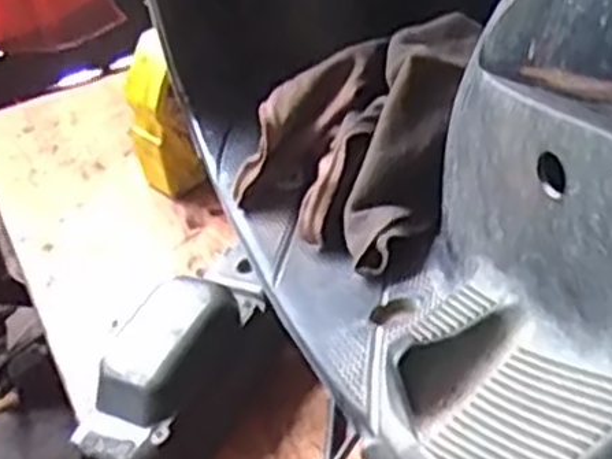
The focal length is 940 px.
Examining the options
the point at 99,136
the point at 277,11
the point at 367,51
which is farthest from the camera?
the point at 99,136

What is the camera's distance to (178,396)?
2.490 ft

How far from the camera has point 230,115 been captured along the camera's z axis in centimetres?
74.9

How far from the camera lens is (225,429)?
0.781 m

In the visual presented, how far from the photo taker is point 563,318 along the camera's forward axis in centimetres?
32.4

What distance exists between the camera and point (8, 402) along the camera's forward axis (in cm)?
178.2

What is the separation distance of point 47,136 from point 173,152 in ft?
0.775

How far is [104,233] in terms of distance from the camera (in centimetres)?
104.7

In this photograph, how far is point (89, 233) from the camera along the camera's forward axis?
3.462ft

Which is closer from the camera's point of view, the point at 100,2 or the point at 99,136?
the point at 99,136

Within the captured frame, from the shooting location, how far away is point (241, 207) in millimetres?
655

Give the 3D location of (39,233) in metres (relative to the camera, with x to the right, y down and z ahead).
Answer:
(-0.295, 0.004, 1.059)

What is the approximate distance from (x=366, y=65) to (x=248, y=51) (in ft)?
0.412

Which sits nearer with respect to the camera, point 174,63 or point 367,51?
point 367,51

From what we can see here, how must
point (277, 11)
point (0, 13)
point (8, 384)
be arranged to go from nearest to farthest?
point (277, 11), point (0, 13), point (8, 384)

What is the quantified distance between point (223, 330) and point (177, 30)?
247 mm

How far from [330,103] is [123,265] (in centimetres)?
44.6

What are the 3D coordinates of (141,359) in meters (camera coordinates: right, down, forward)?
(-0.133, 0.105, 0.775)

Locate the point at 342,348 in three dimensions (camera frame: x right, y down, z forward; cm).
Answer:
(1.8, 5.9, 46.5)

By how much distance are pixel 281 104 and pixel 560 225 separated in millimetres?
351

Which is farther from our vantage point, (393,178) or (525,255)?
(393,178)

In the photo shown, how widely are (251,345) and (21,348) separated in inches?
45.48

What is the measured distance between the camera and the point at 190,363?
771mm
